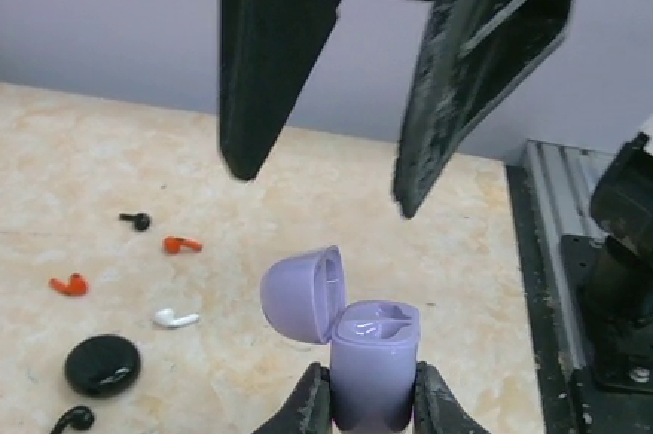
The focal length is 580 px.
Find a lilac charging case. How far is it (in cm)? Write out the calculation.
Position in the image: (372, 335)
Opposite edges: (303, 254), (409, 417)
Apparent size = sqrt((409 - 303)**2 + (417 - 254)**2) = 194 px
Actual size ~ 4.5 cm
Depth = focal length * actual size / apparent size = 580 * 4.5 / 194 = 13.5 cm
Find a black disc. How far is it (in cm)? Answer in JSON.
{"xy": [101, 367], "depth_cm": 38.6}
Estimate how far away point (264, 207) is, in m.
0.57
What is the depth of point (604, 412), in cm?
43.2
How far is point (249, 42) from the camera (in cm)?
13.6
